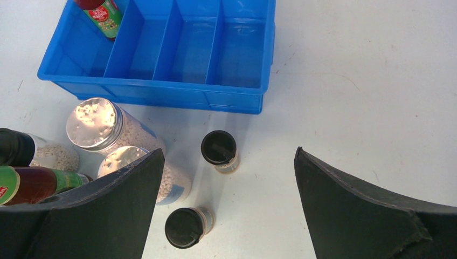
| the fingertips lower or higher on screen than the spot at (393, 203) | higher |
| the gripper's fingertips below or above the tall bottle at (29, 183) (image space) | above |
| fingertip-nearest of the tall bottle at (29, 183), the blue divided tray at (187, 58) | tall bottle |
